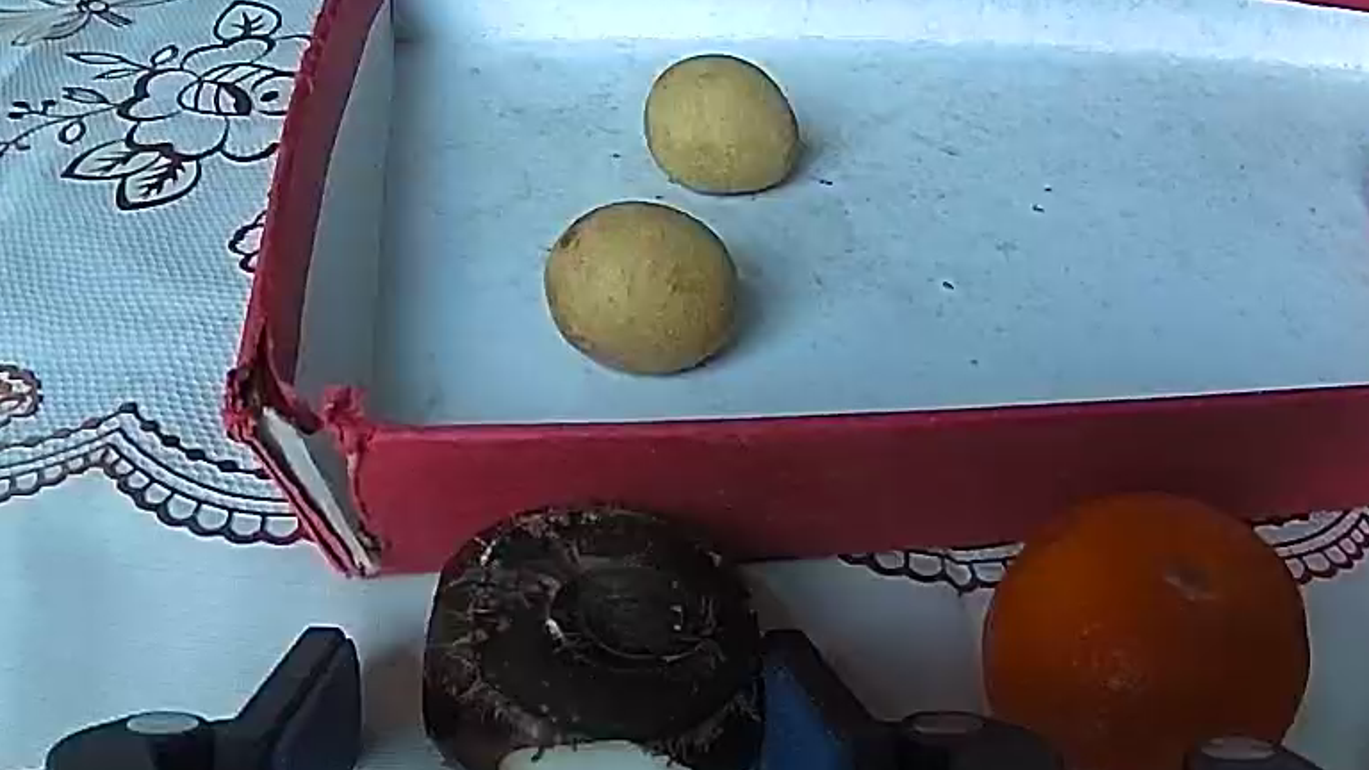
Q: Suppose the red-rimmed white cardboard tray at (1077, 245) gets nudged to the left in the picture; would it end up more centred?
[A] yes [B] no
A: [A] yes
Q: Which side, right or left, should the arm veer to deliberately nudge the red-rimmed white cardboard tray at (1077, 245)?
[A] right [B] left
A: [A] right
